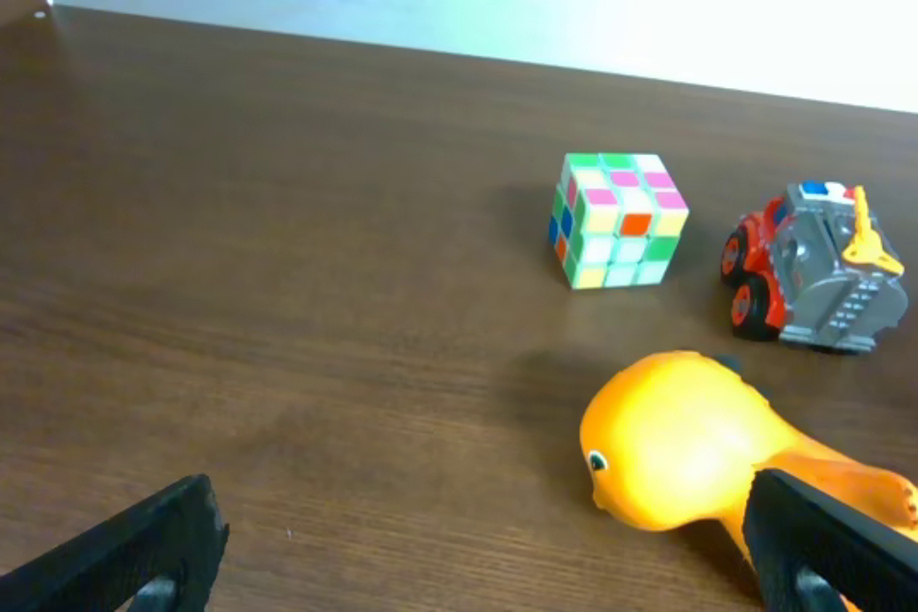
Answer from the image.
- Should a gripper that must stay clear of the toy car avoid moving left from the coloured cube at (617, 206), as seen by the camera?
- no
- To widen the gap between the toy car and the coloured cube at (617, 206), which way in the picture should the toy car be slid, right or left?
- right
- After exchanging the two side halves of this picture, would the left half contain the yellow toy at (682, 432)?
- yes
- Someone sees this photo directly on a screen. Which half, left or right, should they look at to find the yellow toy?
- right
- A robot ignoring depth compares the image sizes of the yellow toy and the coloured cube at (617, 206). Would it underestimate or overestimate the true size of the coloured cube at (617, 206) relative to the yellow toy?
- underestimate
